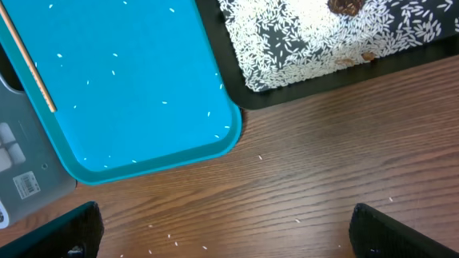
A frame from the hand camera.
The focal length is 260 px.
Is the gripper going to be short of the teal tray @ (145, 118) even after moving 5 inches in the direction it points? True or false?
true

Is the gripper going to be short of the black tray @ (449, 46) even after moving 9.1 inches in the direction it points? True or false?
false

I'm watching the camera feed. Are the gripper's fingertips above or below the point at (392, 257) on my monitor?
above

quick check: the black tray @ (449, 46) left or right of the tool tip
right

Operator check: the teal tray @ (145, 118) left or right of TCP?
left

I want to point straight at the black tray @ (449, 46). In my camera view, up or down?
up

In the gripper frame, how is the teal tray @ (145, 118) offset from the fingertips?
left: 4.1 inches; down: 2.6 inches; forward: 9.4 inches

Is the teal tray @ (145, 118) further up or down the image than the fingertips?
up

